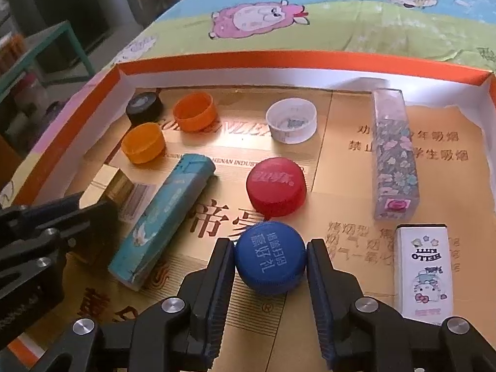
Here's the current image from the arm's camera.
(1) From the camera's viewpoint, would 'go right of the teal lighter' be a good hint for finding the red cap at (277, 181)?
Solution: Yes.
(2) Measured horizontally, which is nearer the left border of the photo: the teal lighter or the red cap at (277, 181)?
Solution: The teal lighter.
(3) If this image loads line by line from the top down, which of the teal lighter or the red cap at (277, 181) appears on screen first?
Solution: The red cap.
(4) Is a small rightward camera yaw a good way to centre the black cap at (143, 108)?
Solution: No.
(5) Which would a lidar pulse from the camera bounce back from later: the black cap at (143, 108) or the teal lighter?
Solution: The black cap.
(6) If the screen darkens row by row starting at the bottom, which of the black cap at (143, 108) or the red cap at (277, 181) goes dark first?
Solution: The red cap.
